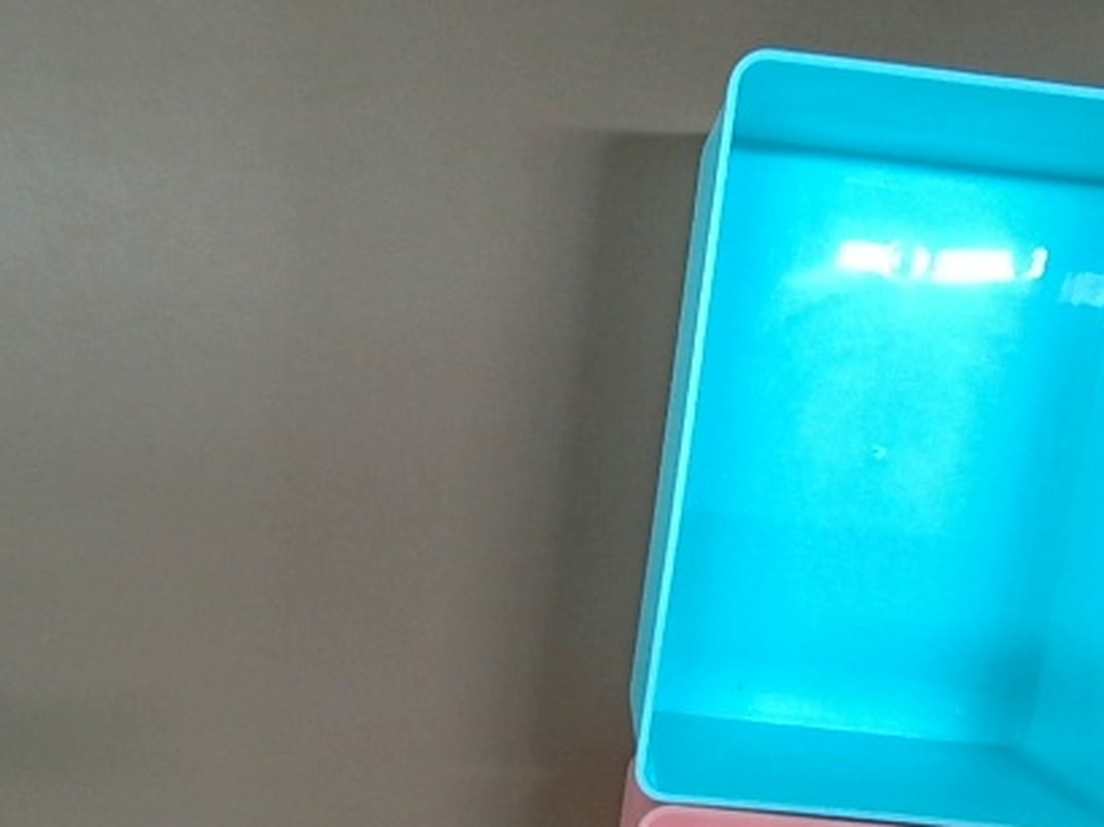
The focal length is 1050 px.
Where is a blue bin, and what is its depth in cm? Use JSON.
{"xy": [978, 303], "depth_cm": 53.1}
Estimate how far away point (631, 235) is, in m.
0.52
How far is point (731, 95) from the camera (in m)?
0.42
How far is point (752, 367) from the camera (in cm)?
53.7
